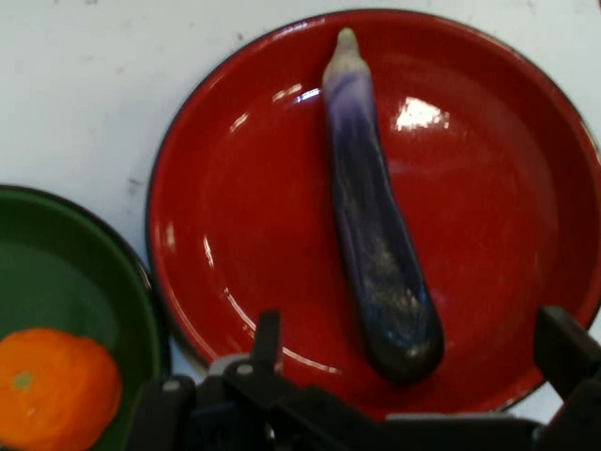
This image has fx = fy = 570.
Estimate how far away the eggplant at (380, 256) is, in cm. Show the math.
Physical size ≈ 18.1 cm
Edge pixels: (327, 65), (416, 381)
Size in pixels = √((416 - 327)² + (381 - 65)²) = 328 px
Depth = focal length · physical size / size in pixels = 570 · 18.1 / 328 = 31.5 cm
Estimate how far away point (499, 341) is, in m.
0.299
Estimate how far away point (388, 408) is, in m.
0.287
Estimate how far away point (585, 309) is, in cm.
28.3
